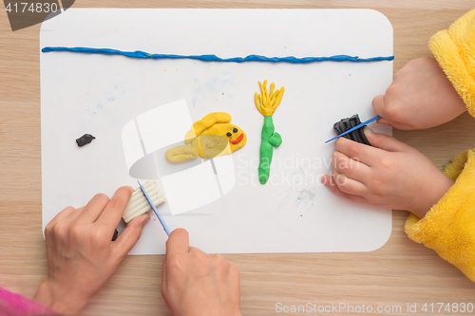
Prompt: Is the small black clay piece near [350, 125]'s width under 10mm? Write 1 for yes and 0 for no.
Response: 0

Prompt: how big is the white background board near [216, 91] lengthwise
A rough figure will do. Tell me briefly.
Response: About 301mm.

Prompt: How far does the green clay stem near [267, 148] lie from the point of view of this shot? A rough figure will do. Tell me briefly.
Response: Close to 316mm.

